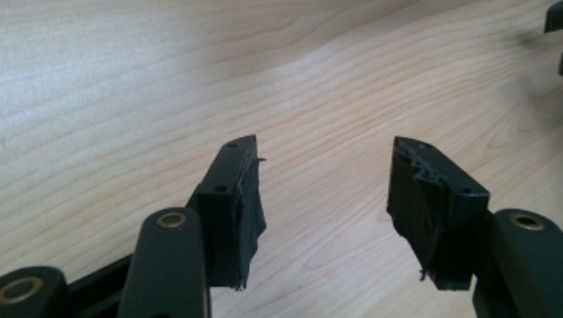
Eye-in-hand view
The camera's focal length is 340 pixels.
From where the picture was taken, the spot at (482, 198) is about 71 mm away.
Measured in 3D, the distance from the spot at (31, 58) to the spot at (482, 198) is 163 mm.
From the viewpoint of this photo, the spot at (562, 307) is 48 mm away.
The z-distance from the camera to the spot at (31, 58) is 135 mm.
Between the spot at (74, 98) and the spot at (320, 282), the nearer to the camera turns out to be the spot at (74, 98).
The camera sees the spot at (342, 309) at a depth of 196 mm.
